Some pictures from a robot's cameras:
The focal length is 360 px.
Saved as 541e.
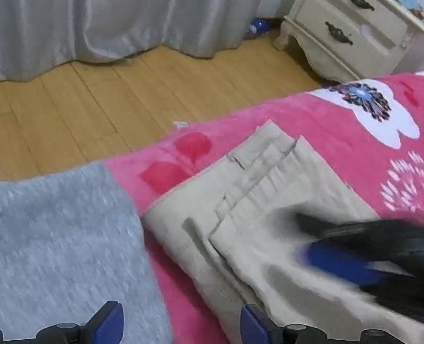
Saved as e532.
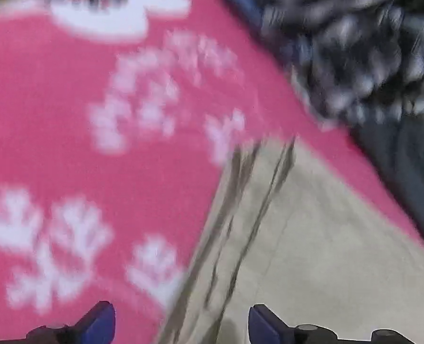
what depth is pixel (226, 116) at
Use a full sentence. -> In this image, the depth of pixel (226, 116) is roughly 29.7 cm.
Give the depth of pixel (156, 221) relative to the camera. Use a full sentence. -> The range from the camera to pixel (156, 221) is 21.0 cm.
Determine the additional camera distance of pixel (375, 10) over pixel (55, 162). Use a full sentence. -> Relative to pixel (55, 162), pixel (375, 10) is further back by 13.7 cm.
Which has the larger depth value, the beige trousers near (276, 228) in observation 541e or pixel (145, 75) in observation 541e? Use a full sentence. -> Between the beige trousers near (276, 228) in observation 541e and pixel (145, 75) in observation 541e, the one lying at greater depth is pixel (145, 75) in observation 541e.
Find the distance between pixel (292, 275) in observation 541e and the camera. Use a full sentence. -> The z-distance from the camera to pixel (292, 275) in observation 541e is 22.9 cm.
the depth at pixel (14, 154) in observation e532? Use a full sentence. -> The photo places pixel (14, 154) in observation e532 at a depth of 19.1 cm.
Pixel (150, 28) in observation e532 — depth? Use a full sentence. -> Seen from the camera, pixel (150, 28) in observation e532 lies at a depth of 32.7 cm.
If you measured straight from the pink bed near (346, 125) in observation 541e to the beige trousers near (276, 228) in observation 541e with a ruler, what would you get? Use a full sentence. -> The direct distance between the pink bed near (346, 125) in observation 541e and the beige trousers near (276, 228) in observation 541e works out to 27.4 cm.
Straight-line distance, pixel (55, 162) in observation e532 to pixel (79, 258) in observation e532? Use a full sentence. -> The vector from pixel (55, 162) in observation e532 to pixel (79, 258) in observation e532 has a length of 6.3 cm.
